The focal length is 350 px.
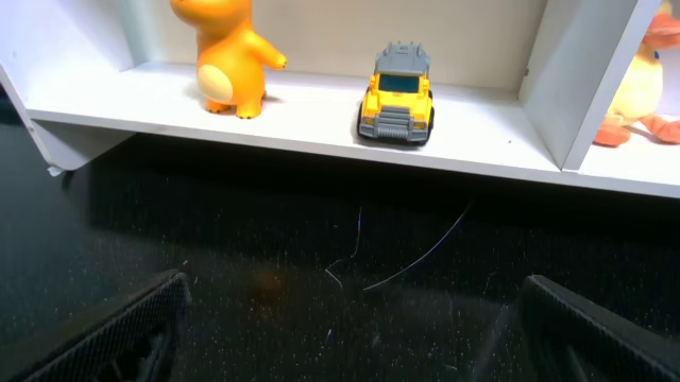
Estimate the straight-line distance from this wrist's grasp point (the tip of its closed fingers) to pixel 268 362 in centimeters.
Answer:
16.6

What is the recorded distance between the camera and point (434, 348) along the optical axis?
24.3 centimetres

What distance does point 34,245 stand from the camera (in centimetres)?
32.5

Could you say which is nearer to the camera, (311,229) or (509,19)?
(311,229)

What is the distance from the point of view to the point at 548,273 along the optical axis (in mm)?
301

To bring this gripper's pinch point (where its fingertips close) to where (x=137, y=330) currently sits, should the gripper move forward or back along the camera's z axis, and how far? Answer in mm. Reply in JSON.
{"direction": "back", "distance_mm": 20}

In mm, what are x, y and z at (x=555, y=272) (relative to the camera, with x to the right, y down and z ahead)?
(197, 71, 303)

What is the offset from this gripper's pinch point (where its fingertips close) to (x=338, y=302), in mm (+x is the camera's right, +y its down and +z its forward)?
(4, 53, 178)

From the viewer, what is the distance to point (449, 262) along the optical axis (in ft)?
1.024

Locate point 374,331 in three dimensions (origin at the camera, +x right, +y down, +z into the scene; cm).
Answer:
(3.1, 10.3, 25.4)

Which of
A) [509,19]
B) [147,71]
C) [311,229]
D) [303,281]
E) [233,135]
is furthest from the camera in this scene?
[147,71]

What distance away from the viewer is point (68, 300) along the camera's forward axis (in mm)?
273

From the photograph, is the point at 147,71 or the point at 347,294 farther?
the point at 147,71

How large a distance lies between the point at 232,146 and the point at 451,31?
317mm

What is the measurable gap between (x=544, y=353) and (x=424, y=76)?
23.6 centimetres

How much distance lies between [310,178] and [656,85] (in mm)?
342

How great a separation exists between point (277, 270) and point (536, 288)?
0.809 ft

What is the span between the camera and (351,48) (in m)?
0.438

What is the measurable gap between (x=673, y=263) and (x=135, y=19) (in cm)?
68.3

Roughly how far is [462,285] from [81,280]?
324mm

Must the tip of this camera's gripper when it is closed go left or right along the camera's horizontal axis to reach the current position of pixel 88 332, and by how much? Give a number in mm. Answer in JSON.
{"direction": "left", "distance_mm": 44}

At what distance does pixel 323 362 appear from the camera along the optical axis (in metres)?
0.235

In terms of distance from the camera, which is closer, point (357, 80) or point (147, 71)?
point (357, 80)

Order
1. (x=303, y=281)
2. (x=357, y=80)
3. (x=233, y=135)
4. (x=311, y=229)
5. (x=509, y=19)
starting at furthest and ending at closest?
(x=357, y=80) → (x=509, y=19) → (x=311, y=229) → (x=233, y=135) → (x=303, y=281)

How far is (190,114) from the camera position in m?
0.351

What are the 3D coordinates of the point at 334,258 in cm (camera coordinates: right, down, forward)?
(0.1, 6.1, 31.5)

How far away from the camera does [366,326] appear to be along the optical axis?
0.257m
